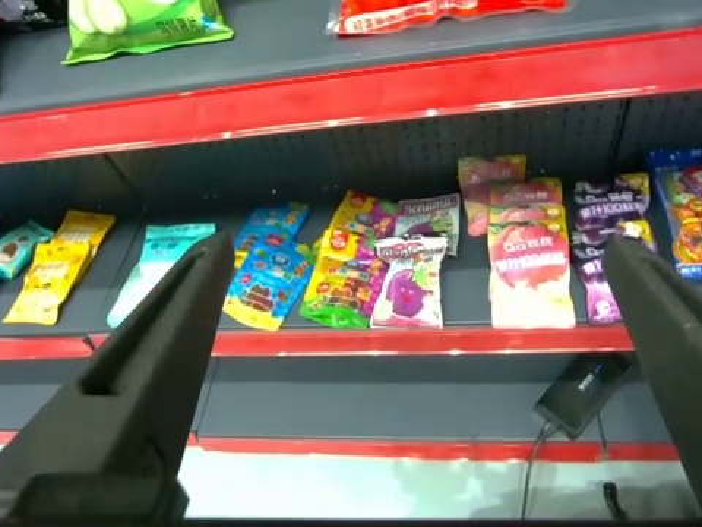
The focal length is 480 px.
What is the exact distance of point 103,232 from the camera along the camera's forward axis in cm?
89.7

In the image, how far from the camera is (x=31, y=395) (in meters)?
1.240

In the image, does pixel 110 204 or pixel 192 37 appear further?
pixel 110 204

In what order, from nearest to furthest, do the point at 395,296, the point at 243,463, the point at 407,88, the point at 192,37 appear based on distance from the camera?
the point at 407,88, the point at 192,37, the point at 395,296, the point at 243,463

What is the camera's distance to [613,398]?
3.024 ft

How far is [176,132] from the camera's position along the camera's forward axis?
416mm

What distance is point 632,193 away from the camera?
2.301 ft

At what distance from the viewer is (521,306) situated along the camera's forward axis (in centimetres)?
64.6

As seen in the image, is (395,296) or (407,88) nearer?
(407,88)

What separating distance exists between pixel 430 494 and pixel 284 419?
13.49 inches

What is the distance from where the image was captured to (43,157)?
460mm

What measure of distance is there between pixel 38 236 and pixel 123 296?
0.853 feet

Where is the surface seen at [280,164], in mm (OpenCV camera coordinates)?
(-120, -169, 843)

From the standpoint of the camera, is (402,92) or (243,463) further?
(243,463)

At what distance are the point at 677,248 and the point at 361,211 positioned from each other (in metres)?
0.469

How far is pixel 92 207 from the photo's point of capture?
963mm

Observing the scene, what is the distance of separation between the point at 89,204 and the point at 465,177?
28.13 inches

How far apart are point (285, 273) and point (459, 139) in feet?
1.144

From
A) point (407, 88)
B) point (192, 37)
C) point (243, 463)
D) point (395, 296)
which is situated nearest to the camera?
point (407, 88)

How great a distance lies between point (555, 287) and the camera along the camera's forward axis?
645mm

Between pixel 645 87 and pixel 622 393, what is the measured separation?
787mm

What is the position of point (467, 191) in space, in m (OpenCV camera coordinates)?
(0.196, -0.119, 0.792)

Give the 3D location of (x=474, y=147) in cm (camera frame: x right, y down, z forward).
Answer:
(20.1, -18.7, 76.6)
